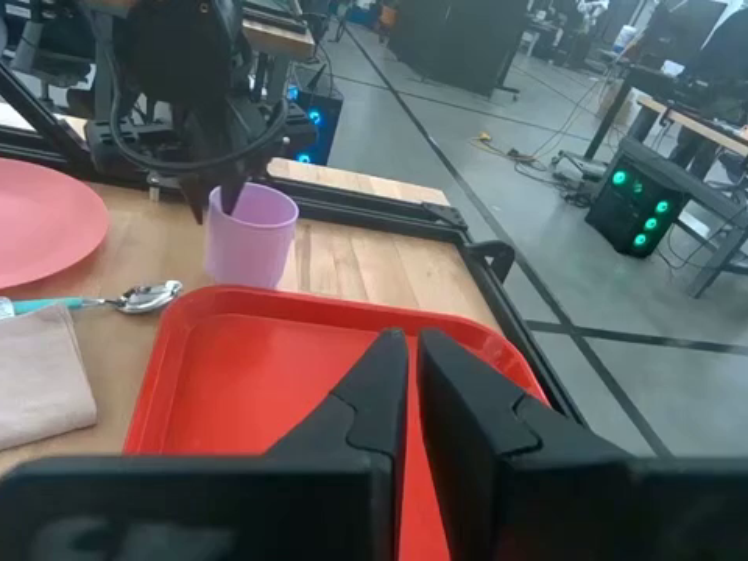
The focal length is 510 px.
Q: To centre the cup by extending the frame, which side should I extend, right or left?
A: left
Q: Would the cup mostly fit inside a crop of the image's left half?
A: yes
